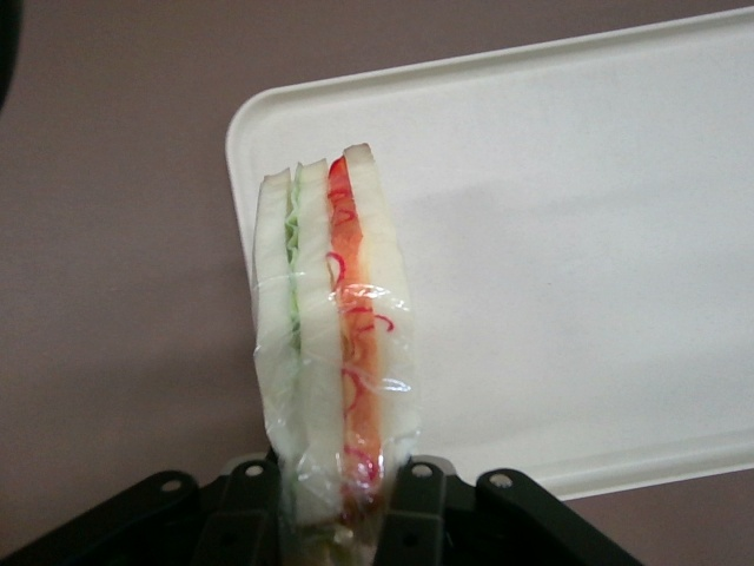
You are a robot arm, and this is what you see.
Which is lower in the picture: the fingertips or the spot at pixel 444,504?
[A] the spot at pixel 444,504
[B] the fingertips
A
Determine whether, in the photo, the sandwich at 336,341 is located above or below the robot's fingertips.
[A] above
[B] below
A
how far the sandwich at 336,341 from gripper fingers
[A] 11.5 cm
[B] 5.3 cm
B
